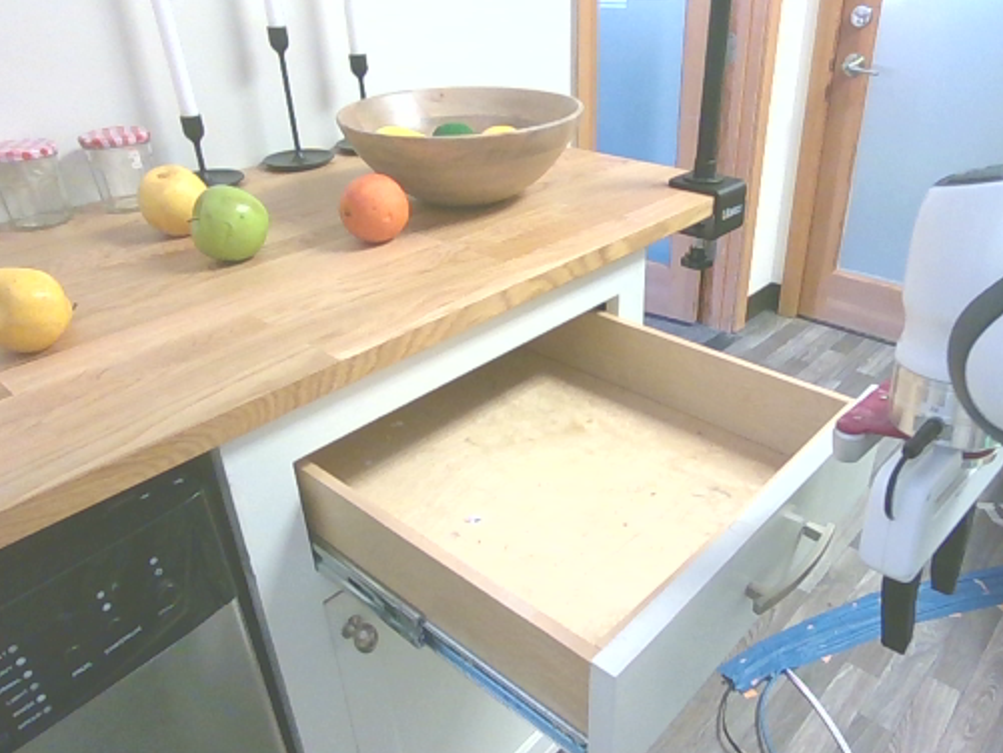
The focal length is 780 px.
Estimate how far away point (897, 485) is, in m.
0.481
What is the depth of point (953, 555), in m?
0.622
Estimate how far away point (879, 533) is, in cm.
50.3
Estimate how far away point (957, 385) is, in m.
0.419
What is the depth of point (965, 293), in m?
0.475
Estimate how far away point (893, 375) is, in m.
0.539
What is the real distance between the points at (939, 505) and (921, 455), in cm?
4.2
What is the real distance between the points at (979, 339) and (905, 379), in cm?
13.3
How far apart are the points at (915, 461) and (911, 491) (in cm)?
2.0
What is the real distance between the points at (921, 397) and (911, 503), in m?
0.073
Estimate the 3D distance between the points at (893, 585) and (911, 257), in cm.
23.2
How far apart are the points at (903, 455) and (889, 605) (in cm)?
14.5
